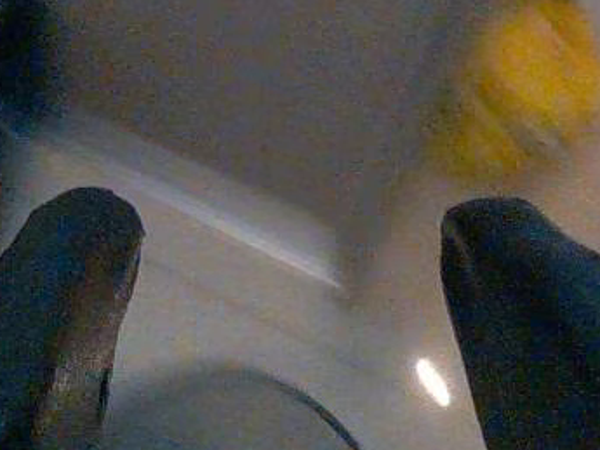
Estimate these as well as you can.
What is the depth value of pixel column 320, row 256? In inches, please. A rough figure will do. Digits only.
37

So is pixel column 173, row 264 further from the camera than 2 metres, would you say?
No

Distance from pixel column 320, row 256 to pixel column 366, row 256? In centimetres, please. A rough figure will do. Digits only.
9

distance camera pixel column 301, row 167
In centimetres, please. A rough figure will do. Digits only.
86

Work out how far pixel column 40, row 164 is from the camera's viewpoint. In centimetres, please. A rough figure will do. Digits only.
93

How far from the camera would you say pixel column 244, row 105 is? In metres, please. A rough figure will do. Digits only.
0.82

